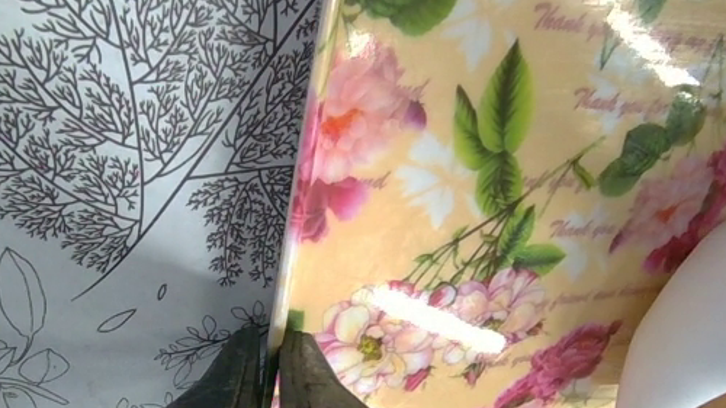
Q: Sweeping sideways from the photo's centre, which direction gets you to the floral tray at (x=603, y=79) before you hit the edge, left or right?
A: Right
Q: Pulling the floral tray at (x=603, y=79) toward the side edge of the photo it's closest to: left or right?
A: Right
